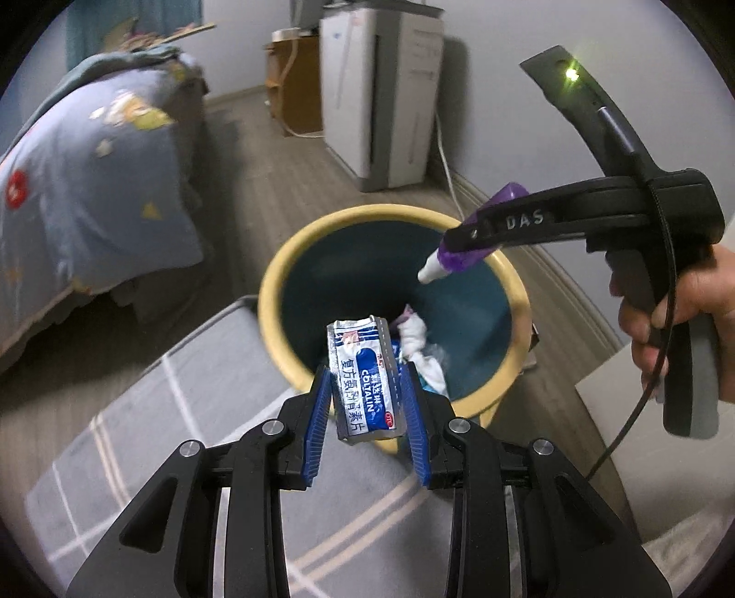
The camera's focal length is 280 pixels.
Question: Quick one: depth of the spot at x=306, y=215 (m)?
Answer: 0.744

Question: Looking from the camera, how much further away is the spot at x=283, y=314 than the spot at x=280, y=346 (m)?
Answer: 0.034

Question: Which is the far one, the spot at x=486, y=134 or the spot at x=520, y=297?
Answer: spot at x=486, y=134

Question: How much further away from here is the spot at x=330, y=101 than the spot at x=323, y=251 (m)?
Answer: 0.448

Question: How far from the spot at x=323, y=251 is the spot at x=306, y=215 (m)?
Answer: 0.480

